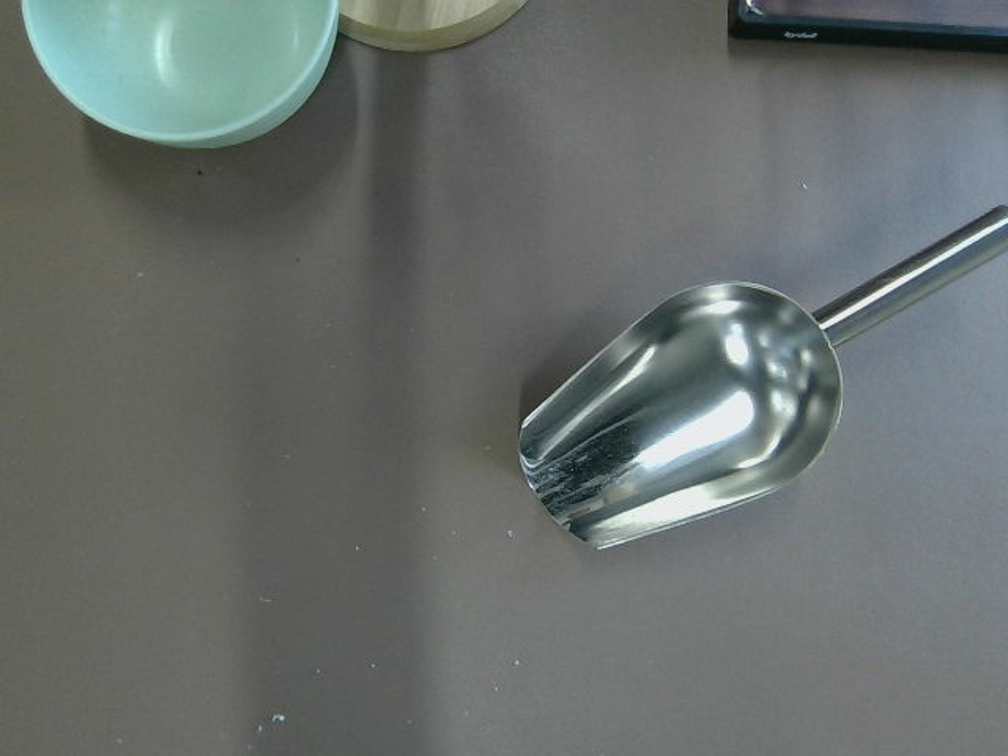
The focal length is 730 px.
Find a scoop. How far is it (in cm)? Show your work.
Location: (712, 400)
Endpoints: (743, 283), (812, 460)
Apparent span = sqrt((812 - 743)**2 + (460 - 283)**2) = 190 px
True span ~ 8.5 cm
Distance = focal length * true span / apparent span = 730 * 8.5 / 190 = 32.7 cm
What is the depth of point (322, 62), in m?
0.32
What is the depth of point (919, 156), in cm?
36.1
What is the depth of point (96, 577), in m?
0.35
